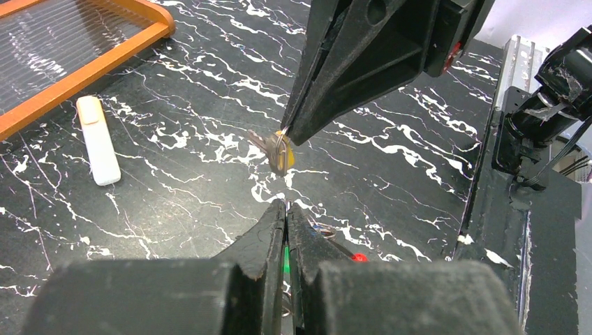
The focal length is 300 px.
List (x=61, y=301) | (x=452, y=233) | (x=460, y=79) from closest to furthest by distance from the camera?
1. (x=61, y=301)
2. (x=452, y=233)
3. (x=460, y=79)

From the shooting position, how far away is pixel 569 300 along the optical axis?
0.994 ft

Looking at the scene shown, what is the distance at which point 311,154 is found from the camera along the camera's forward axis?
0.359m

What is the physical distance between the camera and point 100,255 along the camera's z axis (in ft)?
0.851

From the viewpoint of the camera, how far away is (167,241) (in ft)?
0.904

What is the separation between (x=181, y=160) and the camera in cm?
32.6

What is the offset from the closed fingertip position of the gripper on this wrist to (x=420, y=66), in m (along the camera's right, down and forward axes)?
(0.070, -0.072, 0.007)

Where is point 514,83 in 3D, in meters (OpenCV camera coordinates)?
(0.387, -0.151, 0.516)

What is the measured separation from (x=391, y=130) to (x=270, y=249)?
14.05 inches

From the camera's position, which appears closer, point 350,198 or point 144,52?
point 350,198

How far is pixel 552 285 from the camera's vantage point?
309 mm

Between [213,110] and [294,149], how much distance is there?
0.113 meters

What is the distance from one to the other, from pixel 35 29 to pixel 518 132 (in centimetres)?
67.4

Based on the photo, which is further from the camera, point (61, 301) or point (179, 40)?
point (179, 40)

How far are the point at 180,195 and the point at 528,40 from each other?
71.8 cm

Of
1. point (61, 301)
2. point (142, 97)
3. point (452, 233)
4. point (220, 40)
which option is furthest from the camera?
point (220, 40)

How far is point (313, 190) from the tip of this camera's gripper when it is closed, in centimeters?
18.5

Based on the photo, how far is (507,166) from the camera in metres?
0.392

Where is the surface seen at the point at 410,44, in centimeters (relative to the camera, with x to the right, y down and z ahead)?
(5.8, -6.1, 14.6)

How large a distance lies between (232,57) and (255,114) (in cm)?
11.5

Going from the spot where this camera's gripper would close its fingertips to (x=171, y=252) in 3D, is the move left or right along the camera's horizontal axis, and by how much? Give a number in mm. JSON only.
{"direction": "left", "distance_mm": 105}

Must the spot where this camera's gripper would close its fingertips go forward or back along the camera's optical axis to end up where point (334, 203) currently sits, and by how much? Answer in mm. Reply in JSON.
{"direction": "forward", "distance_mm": 177}

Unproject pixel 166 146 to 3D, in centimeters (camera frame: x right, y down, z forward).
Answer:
(-13.8, -2.7, 33.4)

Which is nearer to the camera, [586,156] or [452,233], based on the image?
[452,233]

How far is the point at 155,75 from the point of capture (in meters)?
0.393

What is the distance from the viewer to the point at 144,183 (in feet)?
1.000

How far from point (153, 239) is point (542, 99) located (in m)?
0.485
